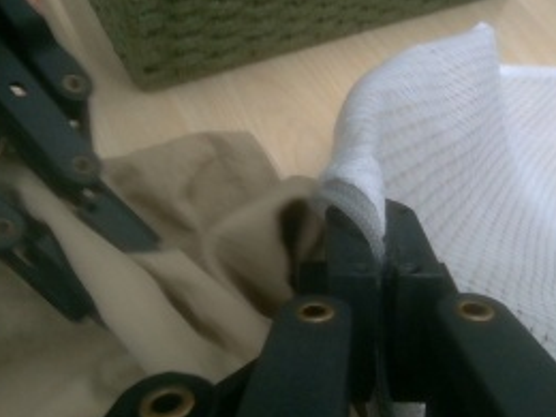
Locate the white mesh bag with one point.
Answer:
(554, 225)

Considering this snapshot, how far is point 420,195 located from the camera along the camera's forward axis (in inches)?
7.69

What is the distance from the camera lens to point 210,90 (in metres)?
0.331

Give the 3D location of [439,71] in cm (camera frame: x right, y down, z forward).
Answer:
(7.1, -6.0, 19.8)

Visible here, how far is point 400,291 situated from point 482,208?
194 mm

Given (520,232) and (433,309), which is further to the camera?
(520,232)

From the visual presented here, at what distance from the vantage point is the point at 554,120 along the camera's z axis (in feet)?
1.048

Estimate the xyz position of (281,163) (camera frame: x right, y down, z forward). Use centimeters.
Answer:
(0.3, -2.9, 30.3)

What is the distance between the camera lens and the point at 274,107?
0.327m

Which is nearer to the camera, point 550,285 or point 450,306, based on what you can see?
point 450,306

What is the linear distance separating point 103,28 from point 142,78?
65 mm

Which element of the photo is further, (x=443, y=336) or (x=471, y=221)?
(x=471, y=221)

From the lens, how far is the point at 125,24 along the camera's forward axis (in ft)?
0.931

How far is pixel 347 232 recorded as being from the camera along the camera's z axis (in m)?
0.093

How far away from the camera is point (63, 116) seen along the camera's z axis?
13.0cm

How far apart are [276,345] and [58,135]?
9.5 cm

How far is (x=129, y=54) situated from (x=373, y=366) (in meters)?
0.283

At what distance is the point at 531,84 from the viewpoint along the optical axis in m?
0.335
